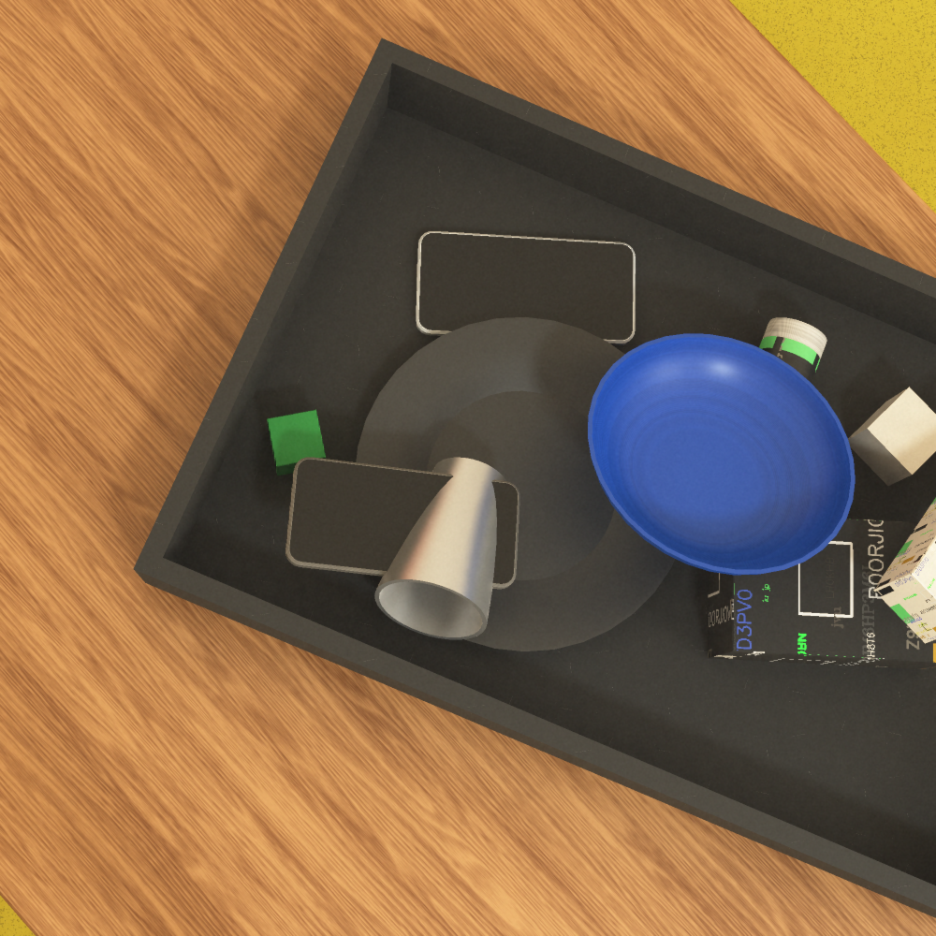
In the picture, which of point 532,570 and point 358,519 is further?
point 532,570

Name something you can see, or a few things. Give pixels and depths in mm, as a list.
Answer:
- box (819, 606): 1013 mm
- block (295, 439): 1029 mm

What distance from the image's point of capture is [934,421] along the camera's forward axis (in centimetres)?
106.8

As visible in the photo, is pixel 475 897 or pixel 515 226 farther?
pixel 515 226

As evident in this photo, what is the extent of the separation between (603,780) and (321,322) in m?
0.374

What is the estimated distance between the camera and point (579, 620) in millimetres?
1044

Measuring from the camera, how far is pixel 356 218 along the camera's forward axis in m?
1.099

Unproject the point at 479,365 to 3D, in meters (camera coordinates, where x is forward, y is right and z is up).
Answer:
(1.076, 0.008, 0.072)

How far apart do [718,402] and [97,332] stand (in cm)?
43.4

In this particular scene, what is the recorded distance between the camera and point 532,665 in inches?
41.35

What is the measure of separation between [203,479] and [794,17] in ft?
4.248

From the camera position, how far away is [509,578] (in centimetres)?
99.7

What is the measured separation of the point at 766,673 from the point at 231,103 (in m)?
0.560

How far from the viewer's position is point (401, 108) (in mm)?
1109

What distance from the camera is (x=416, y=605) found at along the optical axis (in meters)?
1.021

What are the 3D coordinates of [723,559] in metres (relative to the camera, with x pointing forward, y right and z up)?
(0.982, 0.164, -0.059)

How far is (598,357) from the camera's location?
42.56 inches
